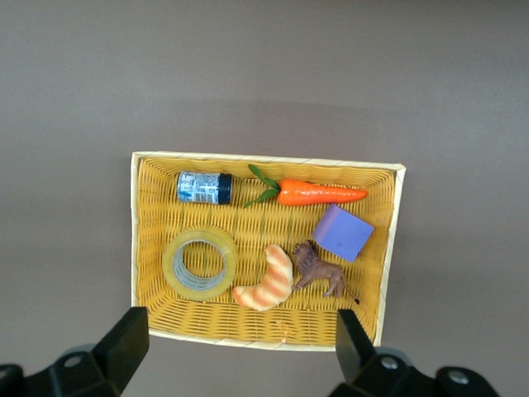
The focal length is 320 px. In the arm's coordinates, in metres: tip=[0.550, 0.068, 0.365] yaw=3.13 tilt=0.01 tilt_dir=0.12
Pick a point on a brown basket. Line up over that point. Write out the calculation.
Brown basket: at (302, 324)
Spot straight below the gripper: (260, 210)
Offset right in the image ~ 0.065 m
Offset up in the image ~ -0.182 m
Image right, in the arm's axes = (cos(yaw), sin(yaw)) = (cos(3.13), sin(3.13)) = (-1.000, 0.012)
Image up, in the arm's axes = (-sin(yaw), cos(yaw)) = (-0.012, -1.000)
Move = offset right * image right + offset up * image up = 0.065 * (-1.000, 0.012) + (-0.182) * (-0.012, -1.000) = (-0.063, 0.183) m
New position = tip + move = (0.550, 0.068) + (-0.063, 0.183) = (0.487, 0.251) m
Distance to move = sqrt((-0.063)**2 + 0.183**2) = 0.194 m
Lined up before moving (within 0.02 m)? 0.194 >= 0.02, so no
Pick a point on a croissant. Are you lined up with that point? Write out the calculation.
Croissant: at (265, 295)
Spot straight below the gripper: (260, 210)
Offset right in the image ~ 0.007 m
Offset up in the image ~ -0.133 m
Image right, in the arm's axes = (cos(yaw), sin(yaw)) = (cos(3.13), sin(3.13)) = (-1.000, 0.012)
Image up, in the arm's axes = (-sin(yaw), cos(yaw)) = (-0.012, -1.000)
Move = offset right * image right + offset up * image up = 0.007 * (-1.000, 0.012) + (-0.133) * (-0.012, -1.000) = (-0.005, 0.133) m
New position = tip + move = (0.550, 0.068) + (-0.005, 0.133) = (0.545, 0.201) m
Distance to move = sqrt((-0.005)**2 + 0.133**2) = 0.133 m
Lined up (within 0.02 m)? 0.133 >= 0.02, so no
